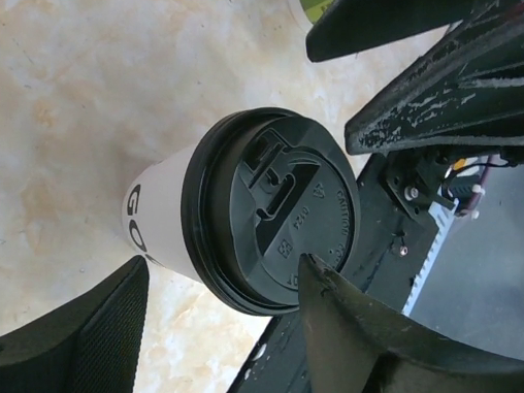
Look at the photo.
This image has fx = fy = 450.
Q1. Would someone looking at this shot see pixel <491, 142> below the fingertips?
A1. No.

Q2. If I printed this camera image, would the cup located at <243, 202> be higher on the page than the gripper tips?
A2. Yes.

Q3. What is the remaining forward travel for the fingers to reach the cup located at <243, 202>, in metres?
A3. 0.029 m forward.

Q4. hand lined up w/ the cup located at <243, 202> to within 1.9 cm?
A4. yes

